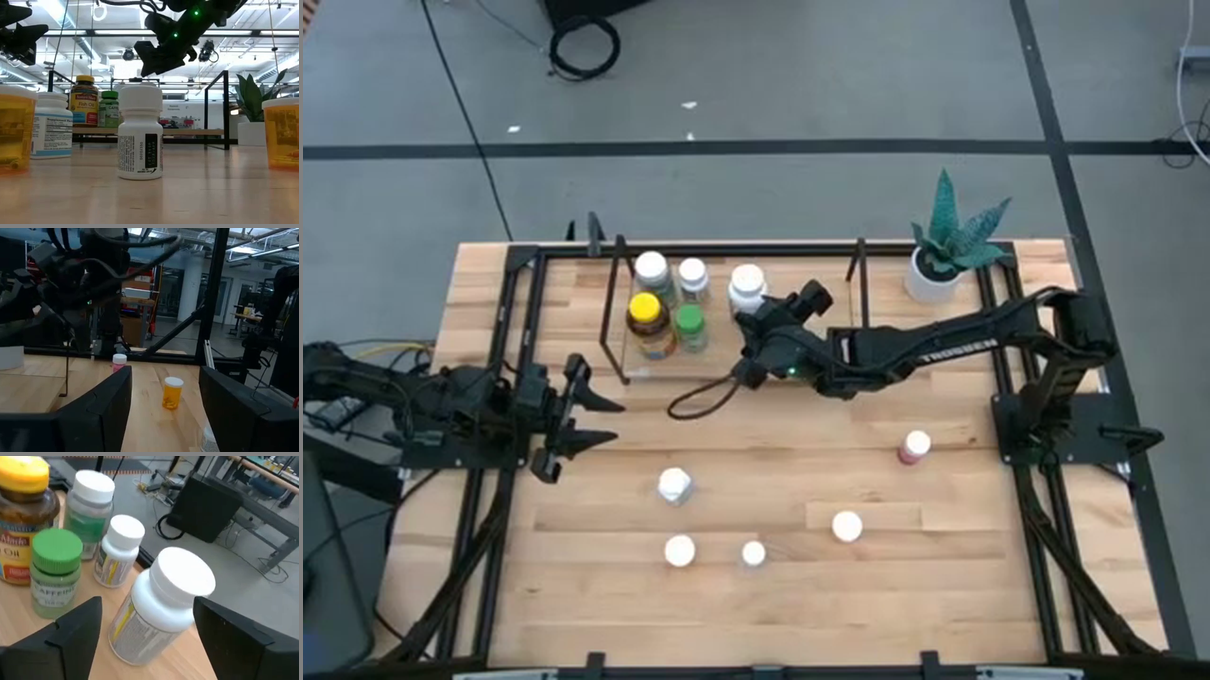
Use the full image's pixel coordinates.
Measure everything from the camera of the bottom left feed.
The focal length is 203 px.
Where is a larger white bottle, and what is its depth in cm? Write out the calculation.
Pixel: (161, 605)
Endpoints: (130, 589), (189, 626)
Span in pixels = sqrt((189 - 130)^2 + (626 - 589)^2) = 70 px
True span ≈ 6.0 cm
Depth = focal length * true span / span in pixels = 203 * 6.0 / 70 = 17.4 cm
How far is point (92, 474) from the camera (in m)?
0.261
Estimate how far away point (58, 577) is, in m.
0.189
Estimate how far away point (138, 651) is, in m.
0.204
